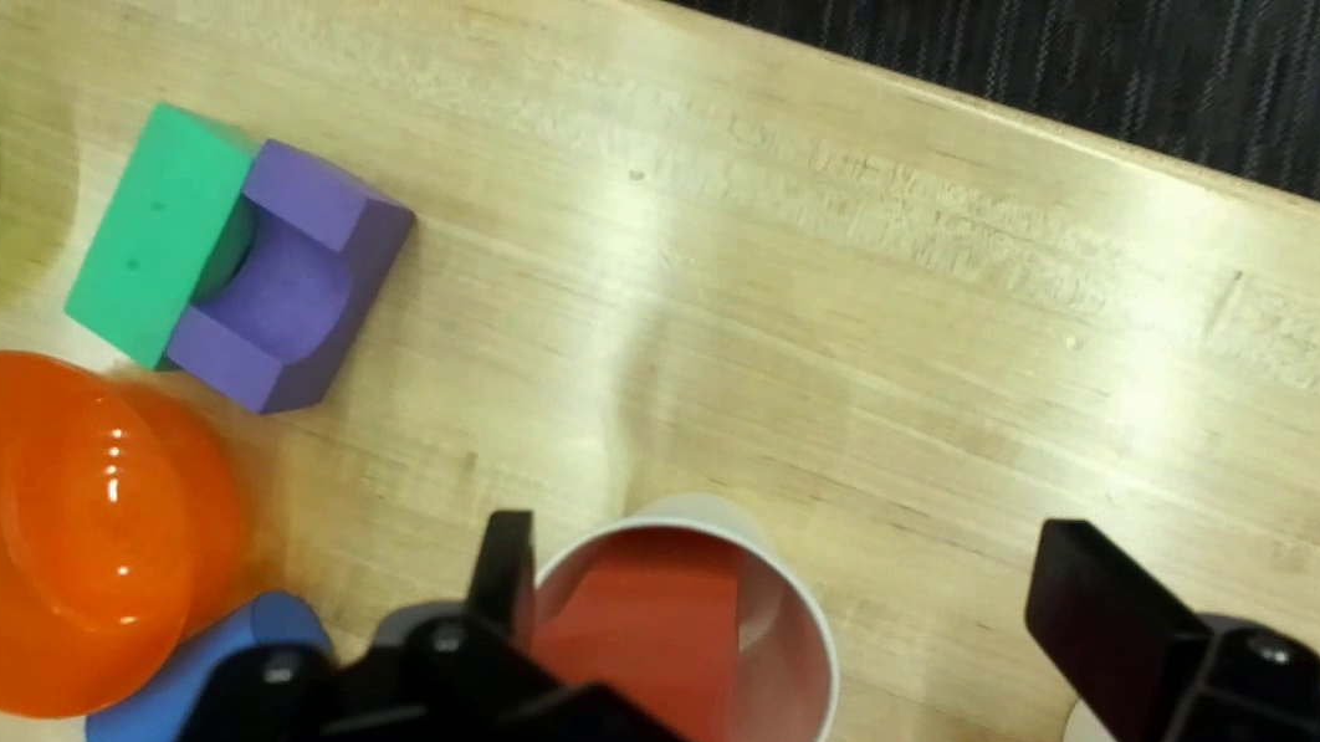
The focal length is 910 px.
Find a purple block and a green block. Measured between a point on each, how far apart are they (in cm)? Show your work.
Purple block: pixel (293, 288), depth: about 29.4 cm
Green block: pixel (165, 236), depth: about 28.1 cm
Difference across the image: about 3.7 cm
Depth difference = 29.4 - 28.1 = 1.3 cm
Straight-line distance = sqrt(difference across the image^2 + depth difference^2) = sqrt(3.7^2 + 1.3^2) = 3.9 cm
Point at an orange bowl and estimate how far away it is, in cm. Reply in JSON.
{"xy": [46, 535], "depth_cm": 33.7}
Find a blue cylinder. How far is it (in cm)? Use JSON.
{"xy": [158, 710], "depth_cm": 29.7}
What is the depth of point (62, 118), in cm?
32.1
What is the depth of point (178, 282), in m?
0.28
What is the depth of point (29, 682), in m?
0.31
